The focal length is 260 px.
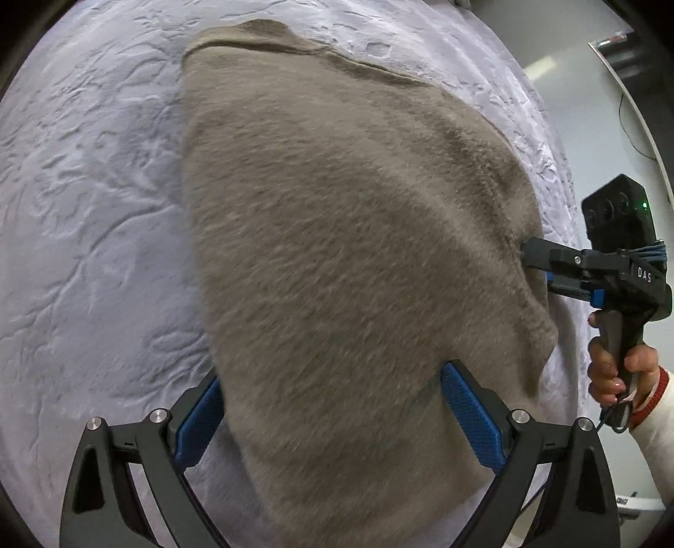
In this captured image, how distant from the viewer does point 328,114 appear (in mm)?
90

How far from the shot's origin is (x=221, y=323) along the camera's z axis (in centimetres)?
7.1

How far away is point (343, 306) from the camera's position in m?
0.08

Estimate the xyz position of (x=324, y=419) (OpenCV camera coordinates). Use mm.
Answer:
(-4, 42, 74)

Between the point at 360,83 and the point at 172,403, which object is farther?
the point at 360,83

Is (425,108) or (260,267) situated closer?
(260,267)

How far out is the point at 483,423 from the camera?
0.222ft

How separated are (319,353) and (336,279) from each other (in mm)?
23

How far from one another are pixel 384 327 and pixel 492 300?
0.07 meters

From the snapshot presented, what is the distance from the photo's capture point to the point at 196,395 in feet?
0.25

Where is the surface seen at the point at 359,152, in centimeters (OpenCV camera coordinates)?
(0.8, -5.1, 9.0)

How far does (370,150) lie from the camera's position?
9.4 centimetres

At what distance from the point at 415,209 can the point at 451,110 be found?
0.09 m

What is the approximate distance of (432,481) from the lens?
0.10 m

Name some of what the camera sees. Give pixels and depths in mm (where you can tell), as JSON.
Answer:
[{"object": "taupe fuzzy garment", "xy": [346, 253], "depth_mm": 81}, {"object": "lilac embossed bedspread", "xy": [84, 211]}]

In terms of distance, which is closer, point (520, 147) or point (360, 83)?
point (360, 83)

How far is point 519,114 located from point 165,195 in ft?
1.14

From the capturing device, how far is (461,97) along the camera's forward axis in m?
0.17
